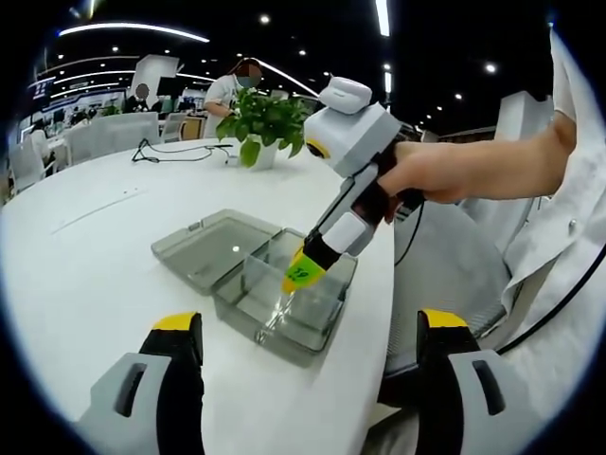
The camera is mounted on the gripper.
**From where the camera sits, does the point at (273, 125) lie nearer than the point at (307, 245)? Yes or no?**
no

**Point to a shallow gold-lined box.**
no shallow gold-lined box in view

